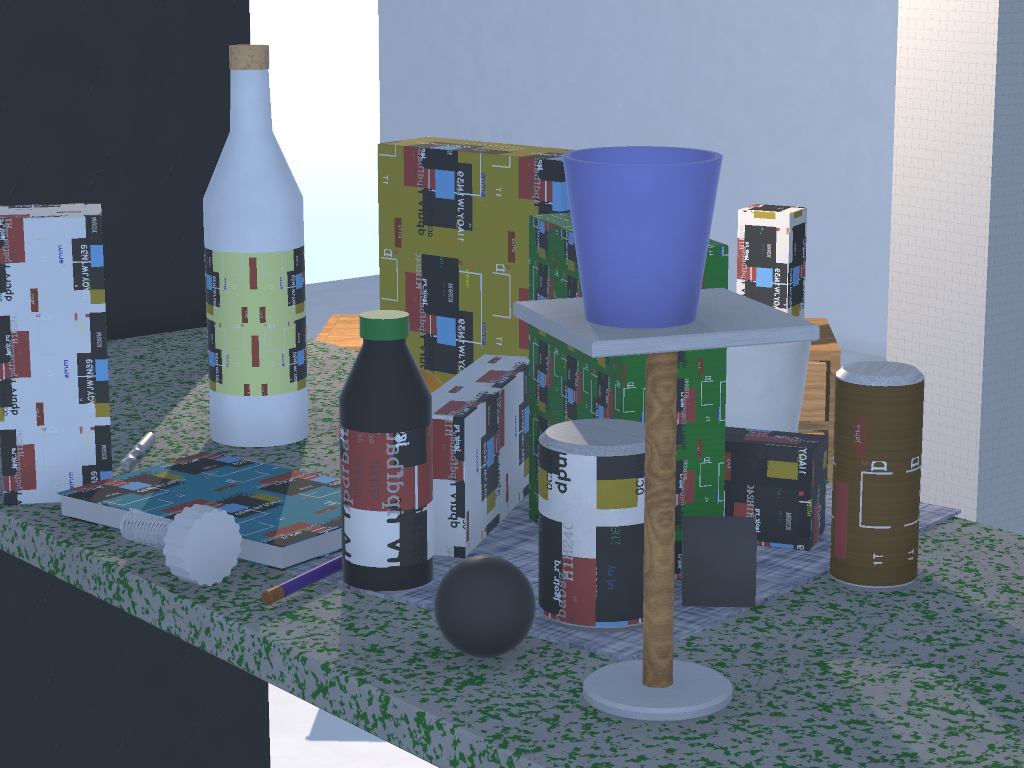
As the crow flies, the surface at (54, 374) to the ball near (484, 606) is 0.46 metres.
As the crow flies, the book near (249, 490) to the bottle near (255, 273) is 0.23 metres.
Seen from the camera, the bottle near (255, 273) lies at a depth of 1.70 metres.
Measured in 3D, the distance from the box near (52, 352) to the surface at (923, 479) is 1.79 metres.
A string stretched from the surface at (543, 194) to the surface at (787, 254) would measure 1.67 metres.
